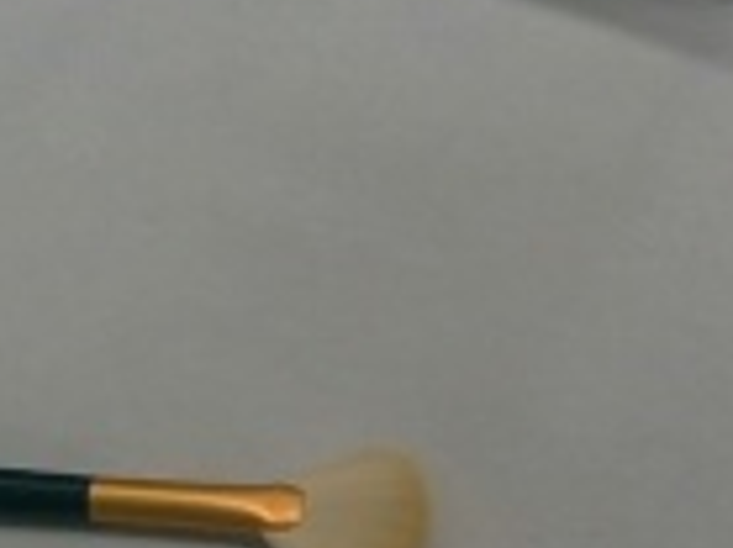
Operator: Estimate the camera's range to the brush at (266, 513). Give it in centimetres. Format: JSON
Robot: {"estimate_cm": 18.8}
Operator: distance the brush at (266, 513) and pixel (18, 466)
Give it in centimetres. Format: JSON
Robot: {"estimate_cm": 4.6}
Operator: distance camera pixel (18, 34)
Give it in centimetres. Format: JSON
Robot: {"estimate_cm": 25.8}
Operator: Report the point-to-point distance between pixel (329, 397) and pixel (693, 239). Give it in centimetres. Format: JSON
Robot: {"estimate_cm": 7.8}
Operator: Where along the depth axis is pixel (693, 239), counting from the camera, in centimetres? Format: JSON
Robot: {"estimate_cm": 22.3}
Operator: Looking at this photo, what's the depth of pixel (730, 529), in centimetres? Format: JSON
Robot: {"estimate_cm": 18.9}
Operator: Give me the depth of pixel (18, 466). Give it in centimetres. Format: JSON
Robot: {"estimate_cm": 19.9}
Operator: Please tell me the depth of pixel (577, 476) as seen from the camera. Give it in centimetres. Format: JSON
Robot: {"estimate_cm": 19.5}
